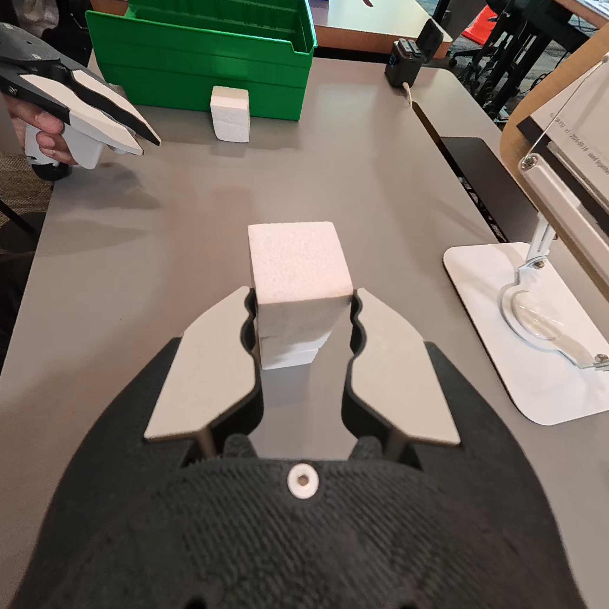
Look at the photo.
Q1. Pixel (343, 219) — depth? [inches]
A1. 13.9

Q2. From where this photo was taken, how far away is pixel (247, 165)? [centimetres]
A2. 37.3

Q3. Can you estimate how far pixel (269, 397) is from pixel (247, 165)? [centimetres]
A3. 32.4

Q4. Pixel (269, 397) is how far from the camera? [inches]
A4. 9.4

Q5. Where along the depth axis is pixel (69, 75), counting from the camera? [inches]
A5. 10.0

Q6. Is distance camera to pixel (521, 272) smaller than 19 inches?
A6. yes

